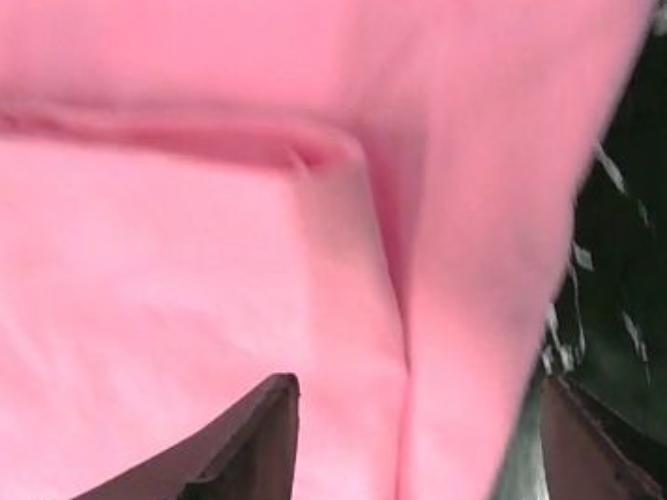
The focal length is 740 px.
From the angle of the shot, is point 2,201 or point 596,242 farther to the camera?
point 2,201

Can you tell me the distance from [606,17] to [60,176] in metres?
0.149

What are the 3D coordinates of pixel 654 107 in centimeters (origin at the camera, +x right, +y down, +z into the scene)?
(8.0, -3.6, 17.6)

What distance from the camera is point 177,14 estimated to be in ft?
0.670

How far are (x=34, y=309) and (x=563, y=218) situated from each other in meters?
0.156

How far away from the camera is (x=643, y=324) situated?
7.24 inches

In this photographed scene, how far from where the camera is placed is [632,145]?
0.179 meters

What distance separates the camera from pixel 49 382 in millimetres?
232

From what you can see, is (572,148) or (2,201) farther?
(2,201)

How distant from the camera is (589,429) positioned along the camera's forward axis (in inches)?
4.16

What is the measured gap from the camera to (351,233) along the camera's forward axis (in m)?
0.186

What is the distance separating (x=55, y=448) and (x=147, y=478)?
6.23 inches

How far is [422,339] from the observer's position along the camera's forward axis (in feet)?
0.605

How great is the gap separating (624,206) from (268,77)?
3.85 inches

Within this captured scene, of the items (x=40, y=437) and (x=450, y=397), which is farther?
(x=40, y=437)

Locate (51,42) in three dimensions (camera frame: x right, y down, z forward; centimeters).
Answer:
(-7.8, -5.8, 21.8)

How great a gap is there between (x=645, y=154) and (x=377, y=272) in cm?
7.4

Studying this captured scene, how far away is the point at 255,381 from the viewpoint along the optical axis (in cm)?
20.4

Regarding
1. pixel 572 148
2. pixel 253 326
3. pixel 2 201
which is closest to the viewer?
pixel 572 148

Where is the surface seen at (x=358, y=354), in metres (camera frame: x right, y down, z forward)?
(0.007, 0.027, 0.189)

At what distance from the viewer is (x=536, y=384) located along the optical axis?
0.196 metres

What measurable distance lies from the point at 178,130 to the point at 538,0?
3.84 inches

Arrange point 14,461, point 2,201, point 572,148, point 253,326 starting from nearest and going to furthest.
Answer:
1. point 572,148
2. point 253,326
3. point 2,201
4. point 14,461
